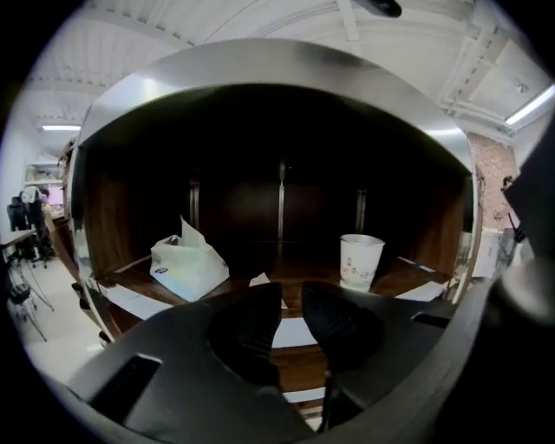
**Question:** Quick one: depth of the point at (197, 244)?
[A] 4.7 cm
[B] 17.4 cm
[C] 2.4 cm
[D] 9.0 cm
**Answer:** B

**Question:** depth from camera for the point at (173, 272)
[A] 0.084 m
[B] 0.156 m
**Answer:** B

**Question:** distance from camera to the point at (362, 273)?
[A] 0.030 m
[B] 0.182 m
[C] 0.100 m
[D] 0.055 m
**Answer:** B

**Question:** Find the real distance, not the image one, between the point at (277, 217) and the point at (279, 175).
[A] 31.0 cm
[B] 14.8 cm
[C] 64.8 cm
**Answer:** B

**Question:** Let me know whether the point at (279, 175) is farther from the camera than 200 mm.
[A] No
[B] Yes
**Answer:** B

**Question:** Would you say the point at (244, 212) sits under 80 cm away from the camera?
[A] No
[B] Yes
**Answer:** B

